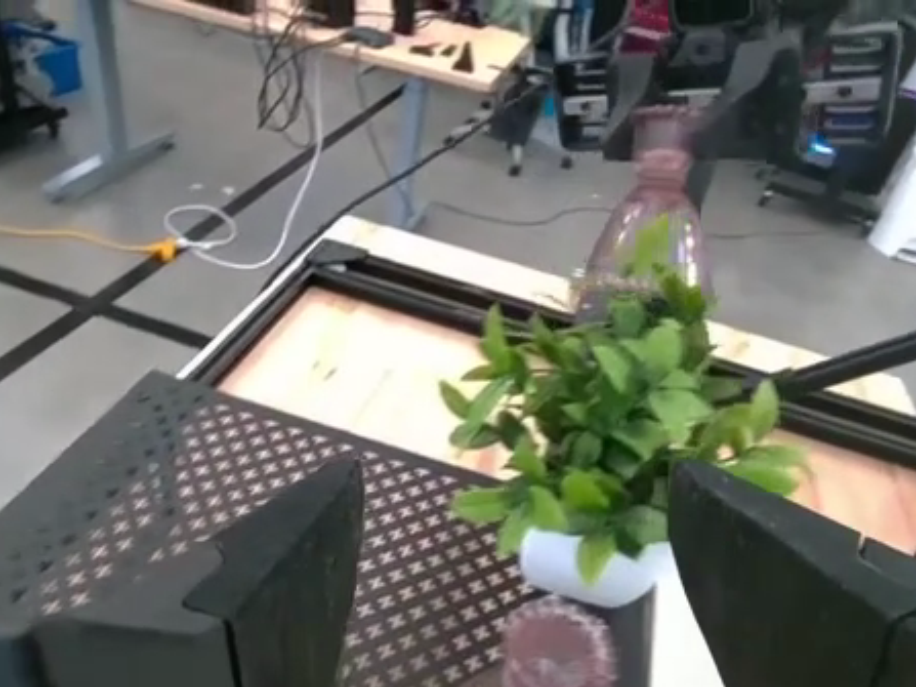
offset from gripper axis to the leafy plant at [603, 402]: 45 millimetres to the right / 44 millimetres down.
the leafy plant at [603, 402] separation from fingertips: 158 millimetres.
